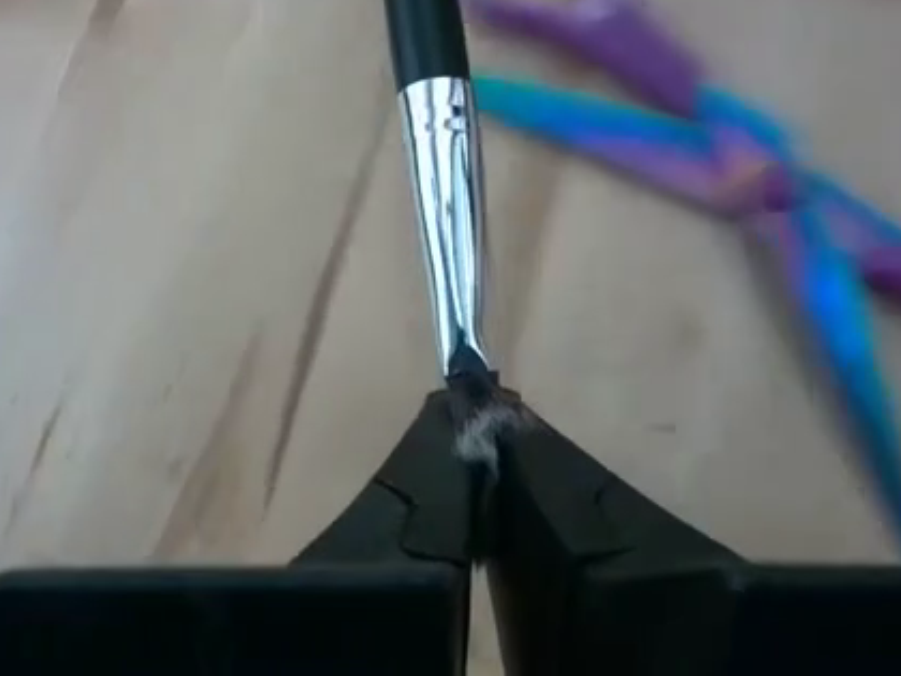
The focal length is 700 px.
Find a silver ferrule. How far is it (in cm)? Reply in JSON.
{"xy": [436, 97], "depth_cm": 10.6}
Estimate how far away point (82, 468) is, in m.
0.16
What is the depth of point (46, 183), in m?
0.17
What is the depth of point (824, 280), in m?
0.14
